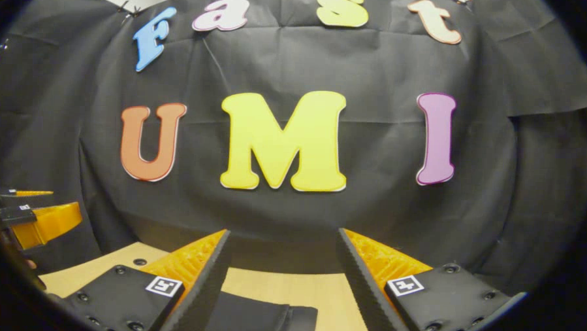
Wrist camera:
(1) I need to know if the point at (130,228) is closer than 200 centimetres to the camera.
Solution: yes
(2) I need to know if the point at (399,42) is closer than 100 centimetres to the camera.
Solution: yes
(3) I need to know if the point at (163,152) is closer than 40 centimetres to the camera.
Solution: no
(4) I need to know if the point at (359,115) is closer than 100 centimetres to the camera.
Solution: yes
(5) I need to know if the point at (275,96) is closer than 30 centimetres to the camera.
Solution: no
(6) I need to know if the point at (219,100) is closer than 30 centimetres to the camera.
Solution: no
